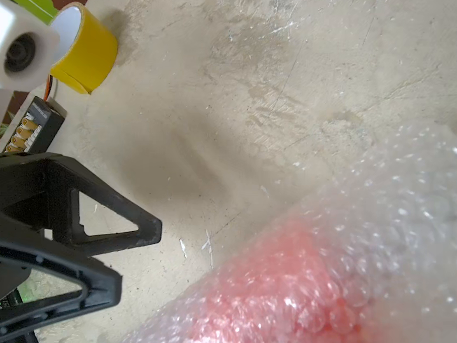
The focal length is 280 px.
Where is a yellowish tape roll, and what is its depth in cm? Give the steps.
Position in the image: (87, 52)
Edges: (53, 75), (102, 25)
Span in pixels = √((102 − 53)² + (75 − 25)²) = 70 px
Physical span ≈ 8.5 cm
Depth = focal length × physical span / span in pixels = 280 × 8.5 / 70 = 34.0 cm
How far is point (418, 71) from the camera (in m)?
0.200
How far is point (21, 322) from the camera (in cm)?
12.1
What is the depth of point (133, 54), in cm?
35.3
